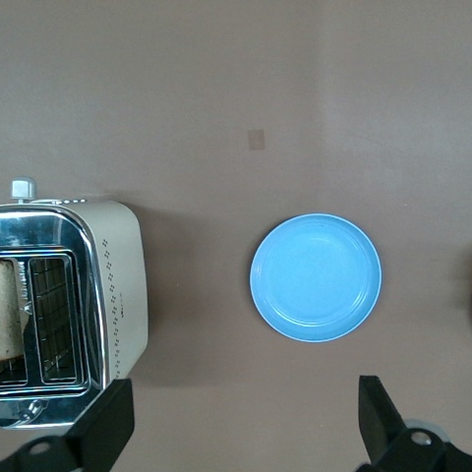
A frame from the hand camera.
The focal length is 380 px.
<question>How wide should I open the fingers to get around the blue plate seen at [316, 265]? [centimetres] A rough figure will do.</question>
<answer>The blue plate seen at [316, 265] is approximately 20 centimetres in width.</answer>
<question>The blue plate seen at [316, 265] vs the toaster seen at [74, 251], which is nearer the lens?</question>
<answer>Depth-wise, of the blue plate seen at [316, 265] and the toaster seen at [74, 251], the nearer is the toaster.</answer>
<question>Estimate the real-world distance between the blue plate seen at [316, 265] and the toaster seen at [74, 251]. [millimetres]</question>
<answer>Taking depth into account, the blue plate seen at [316, 265] and the toaster seen at [74, 251] are 335 millimetres apart.</answer>
